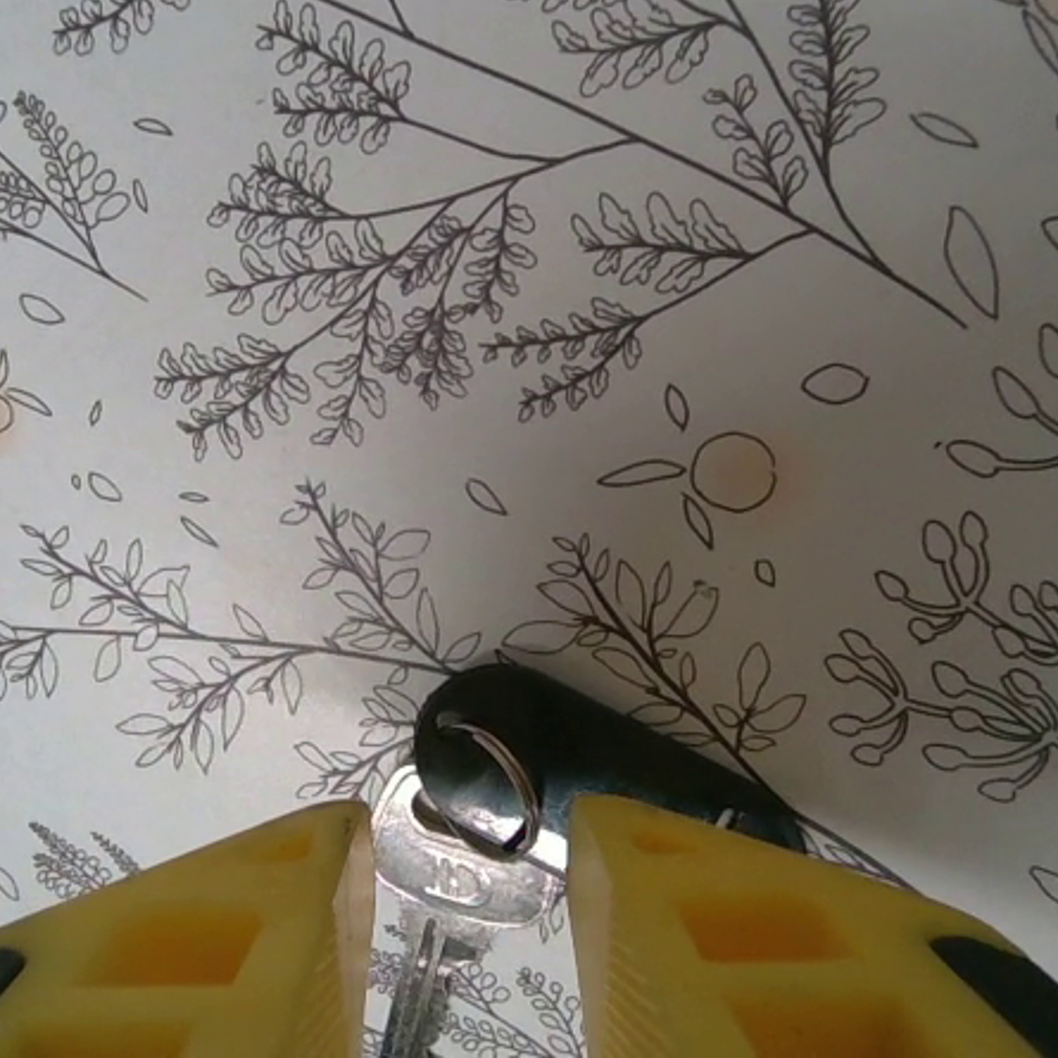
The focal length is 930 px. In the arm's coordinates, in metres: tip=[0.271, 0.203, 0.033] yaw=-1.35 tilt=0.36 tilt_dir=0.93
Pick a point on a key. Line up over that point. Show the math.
Key: pixel (452, 878)
Where the gripper would land: (499, 772)
Gap right in the picture ≈ -0.007 m
Gap up in the picture ≈ -0.018 m
Picture right, in the arm's axes = (cos(yaw), sin(yaw)) = (cos(-1.35), sin(-1.35)) = (0.219, -0.976)
Picture up, in the arm's axes = (-sin(yaw), cos(yaw)) = (0.976, 0.219)
Move = gap right · picture right + gap up · picture up = -0.007 · (0.219, -0.976) + (-0.018) · (0.976, 0.219) = (-0.019, 0.003) m
Target = tip + move = (0.271, 0.203) + (-0.019, 0.003) = (0.252, 0.206) m
Length of the move = √((-0.019)² + 0.003²) = 0.019 m
Lined up before the move (within 0.02 m)? 0.019 < 0.02, so yes
